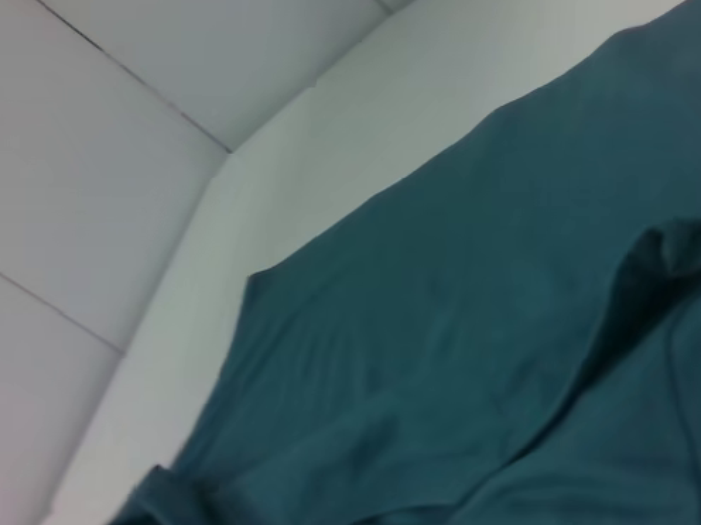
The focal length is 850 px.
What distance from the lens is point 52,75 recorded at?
1155 mm

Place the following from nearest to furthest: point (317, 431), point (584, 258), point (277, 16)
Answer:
1. point (584, 258)
2. point (317, 431)
3. point (277, 16)

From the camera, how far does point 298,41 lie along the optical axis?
3.681ft

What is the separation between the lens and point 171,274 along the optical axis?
1.131 metres

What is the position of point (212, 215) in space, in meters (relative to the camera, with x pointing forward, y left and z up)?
(1.157, 0.187, 0.064)

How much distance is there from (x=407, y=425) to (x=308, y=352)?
177 mm

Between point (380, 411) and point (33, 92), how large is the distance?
2.654 feet

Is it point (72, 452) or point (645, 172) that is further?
point (72, 452)

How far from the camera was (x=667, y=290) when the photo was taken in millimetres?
377

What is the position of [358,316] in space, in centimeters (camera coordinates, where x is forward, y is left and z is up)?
(62.7, -0.6, -4.0)

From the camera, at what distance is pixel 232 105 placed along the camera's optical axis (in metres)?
1.230

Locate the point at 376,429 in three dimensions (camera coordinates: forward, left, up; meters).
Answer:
(0.518, -0.016, -0.101)

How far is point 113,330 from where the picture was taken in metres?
1.078

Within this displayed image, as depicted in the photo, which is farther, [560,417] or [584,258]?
[584,258]

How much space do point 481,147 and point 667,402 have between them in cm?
31.9

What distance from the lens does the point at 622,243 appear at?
44.4 centimetres

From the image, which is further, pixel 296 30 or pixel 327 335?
pixel 296 30

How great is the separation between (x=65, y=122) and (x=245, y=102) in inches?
9.76

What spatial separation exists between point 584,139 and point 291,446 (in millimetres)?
276

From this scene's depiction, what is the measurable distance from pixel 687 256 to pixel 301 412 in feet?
1.026

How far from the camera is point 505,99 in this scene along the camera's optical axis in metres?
0.659

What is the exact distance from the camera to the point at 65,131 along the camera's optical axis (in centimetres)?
113.7

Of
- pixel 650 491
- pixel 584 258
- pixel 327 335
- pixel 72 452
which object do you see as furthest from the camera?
pixel 72 452
